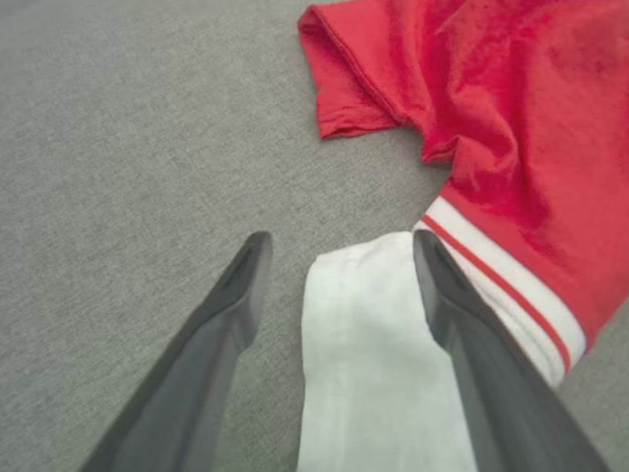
Seen from the camera, the surface at 430,17 lies at a depth of 18.1 centimeters.
The picture puts the surface at 557,52 at a depth of 15.5 centimeters.
A straight line from the surface at 312,466 to the surface at 46,224 would be 15.2 centimeters long.
From the lens, the surface at 533,81 is about 15.1 centimeters away.
